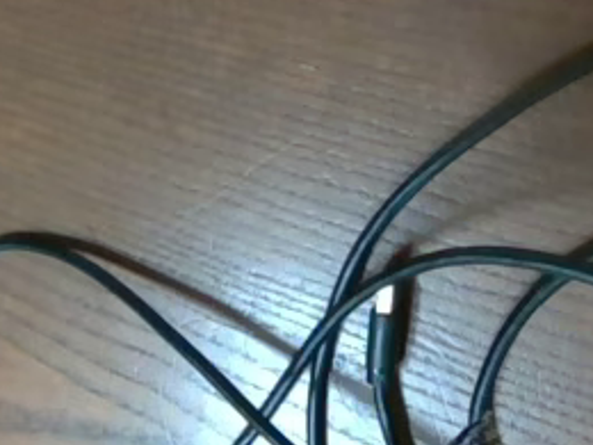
The estimated depth of the spot at pixel (85, 138) from the camera is 23.9 cm.
The distance separating the spot at pixel (416, 368) and the spot at pixel (350, 172) is roughly 6.0 cm.
The distance between the lens and the spot at pixel (448, 425) is 21.6 cm.
